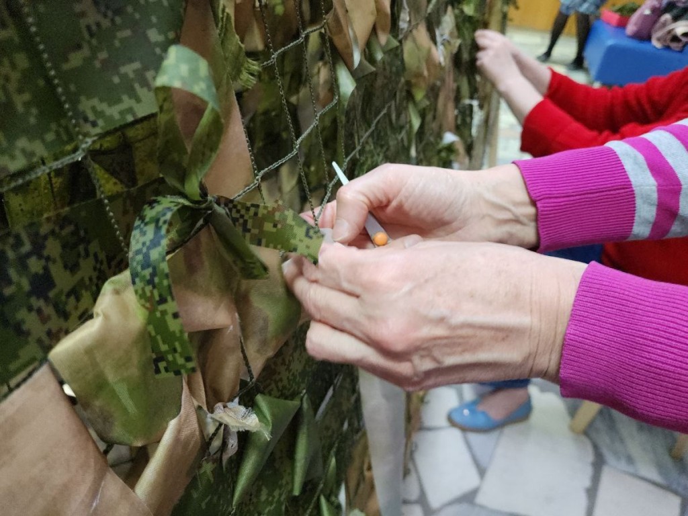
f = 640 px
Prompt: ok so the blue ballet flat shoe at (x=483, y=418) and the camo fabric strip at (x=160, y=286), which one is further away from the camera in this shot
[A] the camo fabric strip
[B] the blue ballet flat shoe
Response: [B] the blue ballet flat shoe

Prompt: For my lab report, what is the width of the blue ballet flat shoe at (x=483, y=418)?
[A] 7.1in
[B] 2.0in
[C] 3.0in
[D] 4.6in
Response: [C] 3.0in

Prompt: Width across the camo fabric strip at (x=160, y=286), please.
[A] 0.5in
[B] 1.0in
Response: [B] 1.0in

